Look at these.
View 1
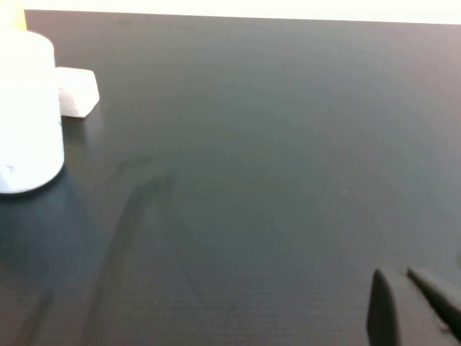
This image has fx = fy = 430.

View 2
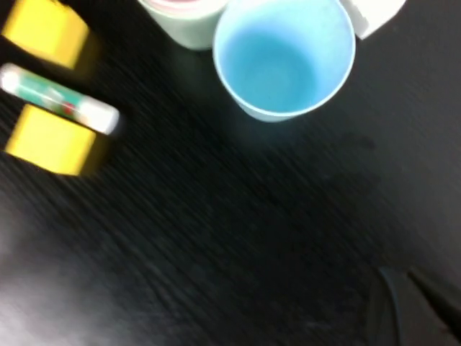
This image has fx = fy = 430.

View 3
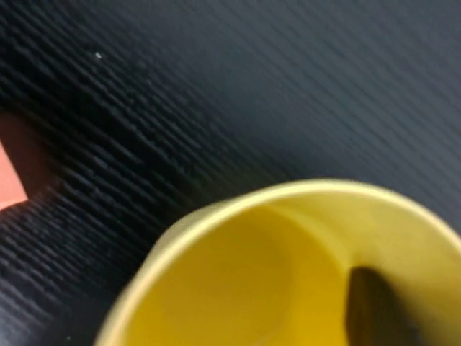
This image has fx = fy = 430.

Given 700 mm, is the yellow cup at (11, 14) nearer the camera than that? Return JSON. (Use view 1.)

{"estimate": true}

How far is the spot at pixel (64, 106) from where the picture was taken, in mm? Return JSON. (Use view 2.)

{"estimate_mm": 308}

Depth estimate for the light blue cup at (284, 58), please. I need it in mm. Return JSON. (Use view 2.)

{"estimate_mm": 319}

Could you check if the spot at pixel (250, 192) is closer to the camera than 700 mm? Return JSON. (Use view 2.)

{"estimate": true}

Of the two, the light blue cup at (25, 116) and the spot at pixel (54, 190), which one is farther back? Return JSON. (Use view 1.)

{"estimate": "spot at pixel (54, 190)"}

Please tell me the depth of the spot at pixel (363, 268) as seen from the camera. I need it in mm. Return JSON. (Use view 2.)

{"estimate_mm": 320}

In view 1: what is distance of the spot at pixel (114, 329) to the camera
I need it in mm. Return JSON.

{"estimate_mm": 204}

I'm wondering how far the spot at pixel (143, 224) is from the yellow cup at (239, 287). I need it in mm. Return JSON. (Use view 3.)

{"estimate_mm": 43}

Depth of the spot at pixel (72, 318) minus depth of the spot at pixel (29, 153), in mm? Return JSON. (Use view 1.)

{"estimate_mm": -43}

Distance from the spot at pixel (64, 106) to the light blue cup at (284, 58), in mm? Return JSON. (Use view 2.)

{"estimate_mm": 161}

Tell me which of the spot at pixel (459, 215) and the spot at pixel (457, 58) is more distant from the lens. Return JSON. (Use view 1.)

{"estimate": "spot at pixel (457, 58)"}

